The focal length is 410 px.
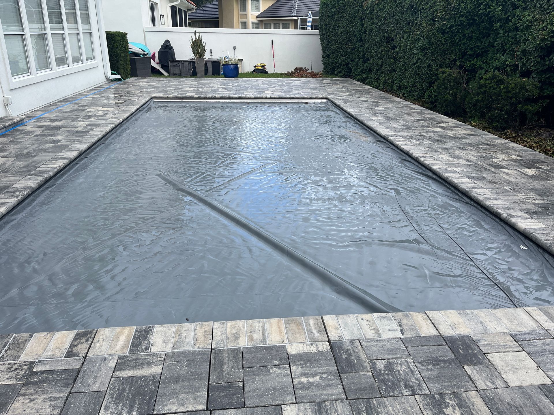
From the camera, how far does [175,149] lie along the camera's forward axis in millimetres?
5734

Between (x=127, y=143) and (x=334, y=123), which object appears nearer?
(x=127, y=143)

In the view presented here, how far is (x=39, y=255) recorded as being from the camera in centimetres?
315

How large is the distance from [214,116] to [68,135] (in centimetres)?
273

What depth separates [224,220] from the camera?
375 centimetres

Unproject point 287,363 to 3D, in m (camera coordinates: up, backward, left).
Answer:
(-0.75, -1.99, -0.05)

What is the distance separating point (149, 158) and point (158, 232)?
83.2 inches

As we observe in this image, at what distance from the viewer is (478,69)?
301 inches

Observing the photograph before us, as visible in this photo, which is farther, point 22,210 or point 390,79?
point 390,79

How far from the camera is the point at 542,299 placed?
8.86 feet

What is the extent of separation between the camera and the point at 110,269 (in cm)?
296

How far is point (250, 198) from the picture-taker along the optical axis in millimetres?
4223

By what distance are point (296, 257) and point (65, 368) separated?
1702mm

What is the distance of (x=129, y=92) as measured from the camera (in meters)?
9.91

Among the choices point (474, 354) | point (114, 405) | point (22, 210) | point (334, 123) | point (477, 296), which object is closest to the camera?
point (114, 405)

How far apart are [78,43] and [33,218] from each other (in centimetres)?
769

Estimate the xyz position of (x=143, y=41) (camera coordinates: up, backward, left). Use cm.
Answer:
(596, -1476, 479)

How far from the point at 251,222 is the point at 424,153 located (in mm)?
2845

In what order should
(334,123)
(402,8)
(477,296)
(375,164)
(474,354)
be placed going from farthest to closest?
1. (402,8)
2. (334,123)
3. (375,164)
4. (477,296)
5. (474,354)

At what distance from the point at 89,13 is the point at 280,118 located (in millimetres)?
6370

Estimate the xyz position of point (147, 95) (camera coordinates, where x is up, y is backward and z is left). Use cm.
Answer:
(255, -938, 295)

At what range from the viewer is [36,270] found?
2.95 m

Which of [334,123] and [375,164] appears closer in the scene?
[375,164]
